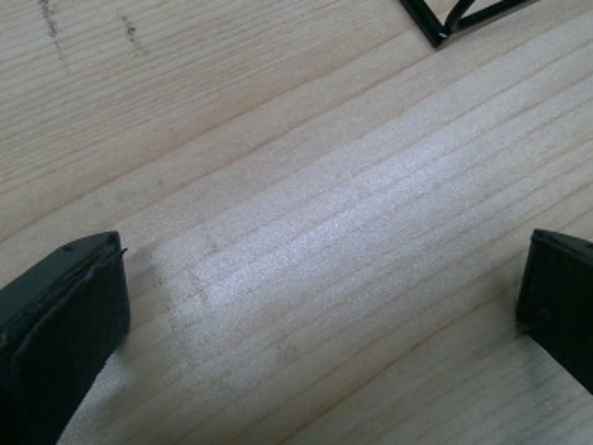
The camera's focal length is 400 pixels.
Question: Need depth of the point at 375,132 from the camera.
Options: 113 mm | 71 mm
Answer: 113 mm

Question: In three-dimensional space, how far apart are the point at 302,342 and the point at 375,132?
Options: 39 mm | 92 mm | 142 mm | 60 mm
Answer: 60 mm

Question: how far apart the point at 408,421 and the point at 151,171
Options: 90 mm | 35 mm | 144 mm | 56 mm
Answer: 90 mm

